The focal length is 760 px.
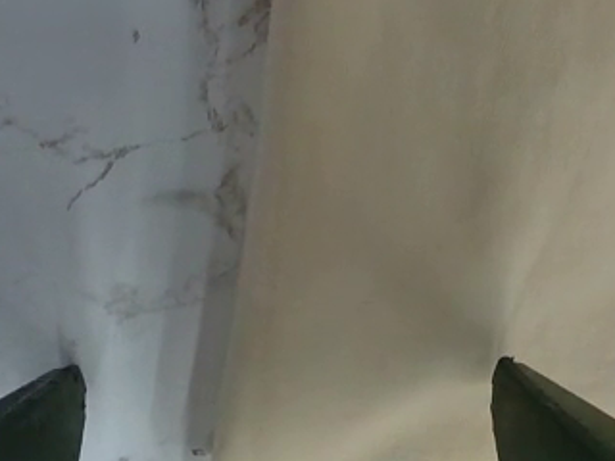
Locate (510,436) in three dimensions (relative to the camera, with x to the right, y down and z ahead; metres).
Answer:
(0.037, 0.038, 0.135)

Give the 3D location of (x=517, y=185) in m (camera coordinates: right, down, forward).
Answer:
(0.038, -0.008, 0.139)

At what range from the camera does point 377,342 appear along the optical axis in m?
0.150

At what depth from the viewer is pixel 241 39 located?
0.407 feet

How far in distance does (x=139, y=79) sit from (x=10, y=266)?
42mm

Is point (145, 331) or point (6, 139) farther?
point (145, 331)

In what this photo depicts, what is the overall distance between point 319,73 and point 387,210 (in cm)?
2.8

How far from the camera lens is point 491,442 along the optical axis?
16.8 centimetres

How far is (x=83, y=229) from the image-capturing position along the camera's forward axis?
0.134 metres

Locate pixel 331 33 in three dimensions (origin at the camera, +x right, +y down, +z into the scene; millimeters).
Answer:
(4, -31, 124)

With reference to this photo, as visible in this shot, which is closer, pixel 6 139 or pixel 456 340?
pixel 6 139

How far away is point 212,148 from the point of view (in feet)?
0.433

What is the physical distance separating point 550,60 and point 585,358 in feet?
0.211

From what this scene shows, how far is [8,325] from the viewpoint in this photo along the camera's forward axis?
0.141m

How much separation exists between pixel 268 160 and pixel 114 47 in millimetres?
32

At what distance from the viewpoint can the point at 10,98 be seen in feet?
0.398

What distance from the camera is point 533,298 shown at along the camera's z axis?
150mm

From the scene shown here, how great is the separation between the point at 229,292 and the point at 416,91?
0.169 ft

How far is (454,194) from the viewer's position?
139mm

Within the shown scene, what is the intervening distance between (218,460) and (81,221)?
61 millimetres

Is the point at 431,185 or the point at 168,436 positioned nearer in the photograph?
the point at 431,185
